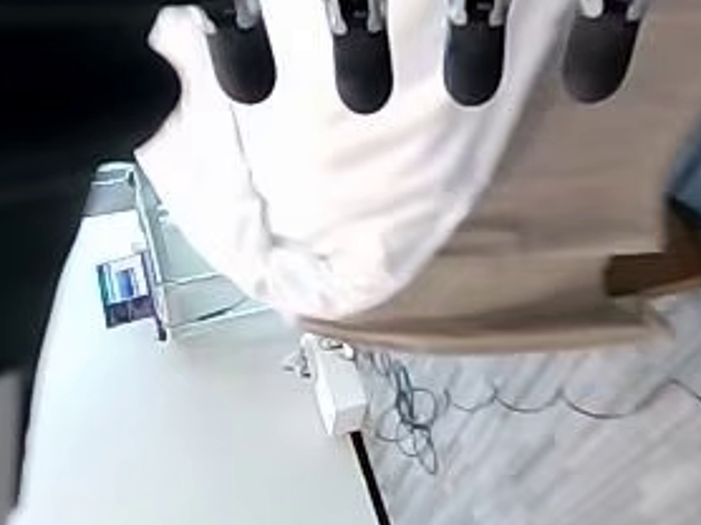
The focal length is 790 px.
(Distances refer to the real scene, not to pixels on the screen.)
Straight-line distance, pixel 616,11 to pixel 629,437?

approximately 110.7 centimeters

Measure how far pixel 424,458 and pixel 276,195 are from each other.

approximately 154.3 centimeters

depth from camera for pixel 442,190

approximately 53.4 centimeters

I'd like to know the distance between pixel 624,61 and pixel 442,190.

approximately 36.2 centimeters

